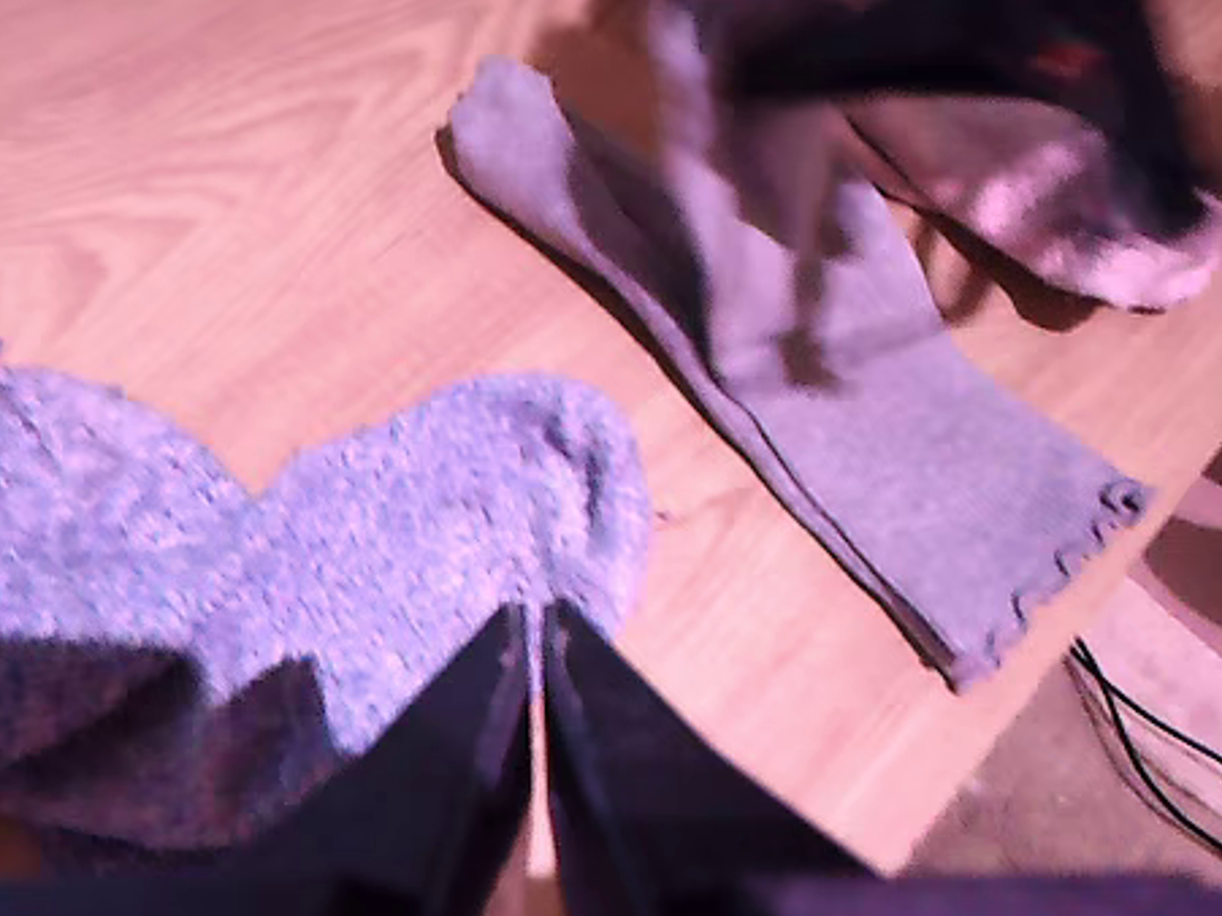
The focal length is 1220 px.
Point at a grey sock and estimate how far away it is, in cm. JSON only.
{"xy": [115, 649], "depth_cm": 27.7}
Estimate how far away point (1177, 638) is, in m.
1.284
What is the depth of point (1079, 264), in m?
0.400
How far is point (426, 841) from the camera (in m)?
0.084
